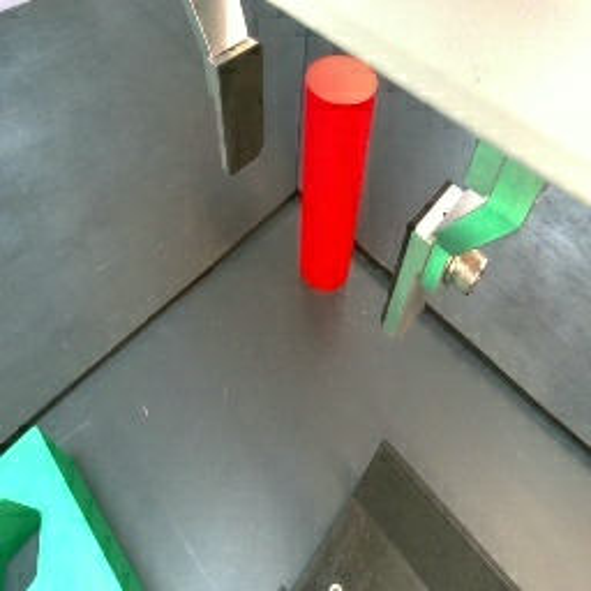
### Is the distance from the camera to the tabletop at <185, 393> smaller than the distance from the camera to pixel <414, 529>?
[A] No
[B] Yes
[A]

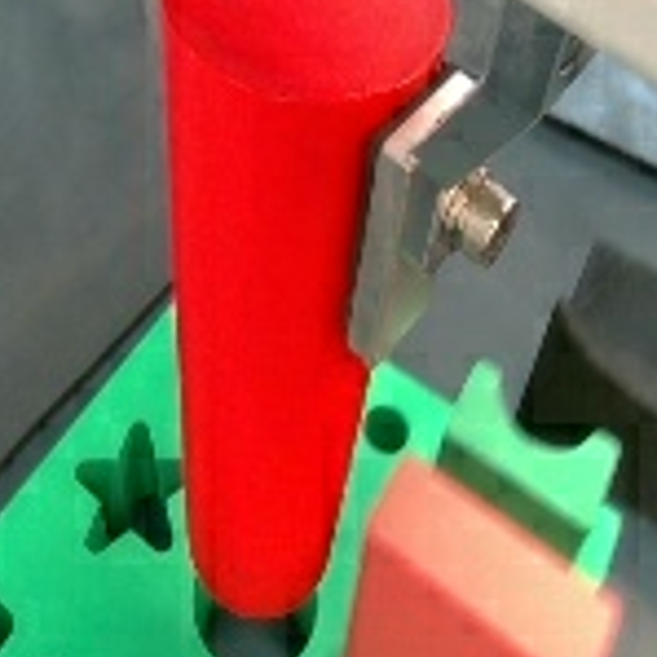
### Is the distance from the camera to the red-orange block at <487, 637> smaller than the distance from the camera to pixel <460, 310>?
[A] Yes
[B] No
[A]

